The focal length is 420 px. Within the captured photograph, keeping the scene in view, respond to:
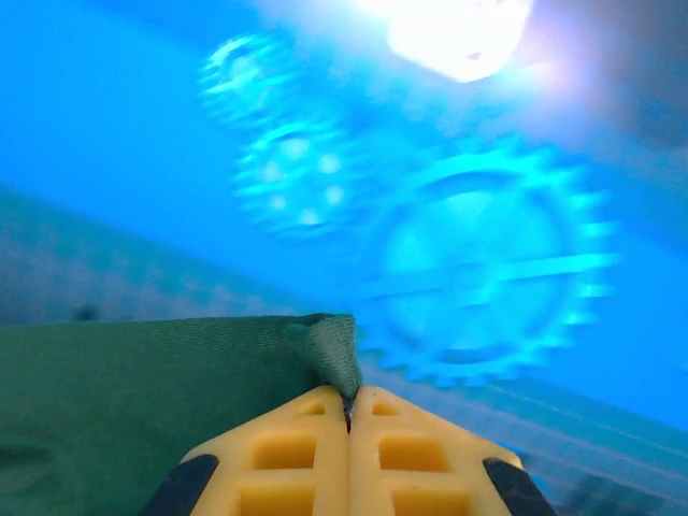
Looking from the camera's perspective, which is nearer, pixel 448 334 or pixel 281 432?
pixel 281 432

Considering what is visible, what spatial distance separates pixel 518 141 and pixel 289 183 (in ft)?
0.758

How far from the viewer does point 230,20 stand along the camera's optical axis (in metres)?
0.374

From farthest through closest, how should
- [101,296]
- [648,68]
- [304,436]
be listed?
[101,296]
[648,68]
[304,436]

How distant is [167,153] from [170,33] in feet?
0.354

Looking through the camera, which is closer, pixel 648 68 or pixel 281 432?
pixel 281 432

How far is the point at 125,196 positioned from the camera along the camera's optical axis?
427 mm

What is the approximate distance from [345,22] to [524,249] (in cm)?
29.0

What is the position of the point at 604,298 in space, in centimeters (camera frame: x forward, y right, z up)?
(46.8, 29.4, -4.6)

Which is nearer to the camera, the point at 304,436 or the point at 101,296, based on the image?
the point at 304,436

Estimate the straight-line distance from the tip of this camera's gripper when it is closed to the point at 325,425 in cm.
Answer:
2.2

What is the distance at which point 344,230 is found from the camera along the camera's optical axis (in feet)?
1.439

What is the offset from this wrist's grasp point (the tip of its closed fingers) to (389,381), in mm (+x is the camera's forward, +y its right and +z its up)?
(410, 54, -114)

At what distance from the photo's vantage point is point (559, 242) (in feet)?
1.463

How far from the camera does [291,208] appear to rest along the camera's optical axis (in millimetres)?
431

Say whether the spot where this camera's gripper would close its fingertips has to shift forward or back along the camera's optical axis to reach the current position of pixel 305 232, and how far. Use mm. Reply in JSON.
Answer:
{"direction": "forward", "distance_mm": 346}

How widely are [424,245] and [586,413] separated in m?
0.311

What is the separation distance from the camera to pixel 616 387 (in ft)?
1.663

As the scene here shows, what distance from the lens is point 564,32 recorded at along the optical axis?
0.382 meters

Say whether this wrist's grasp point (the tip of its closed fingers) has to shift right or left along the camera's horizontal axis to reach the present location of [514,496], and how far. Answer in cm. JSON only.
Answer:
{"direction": "right", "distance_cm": 2.2}

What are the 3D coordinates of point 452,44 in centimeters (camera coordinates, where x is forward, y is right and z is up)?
(38.3, 10.0, 19.6)

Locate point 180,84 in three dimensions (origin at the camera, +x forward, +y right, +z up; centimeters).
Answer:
(39.1, -15.4, 16.3)

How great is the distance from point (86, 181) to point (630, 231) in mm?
571

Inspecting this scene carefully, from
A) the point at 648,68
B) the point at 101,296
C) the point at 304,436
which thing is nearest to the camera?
the point at 304,436

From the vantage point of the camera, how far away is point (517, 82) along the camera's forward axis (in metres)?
0.394

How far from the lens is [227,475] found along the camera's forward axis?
5.9 cm

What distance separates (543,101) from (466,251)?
0.535 ft
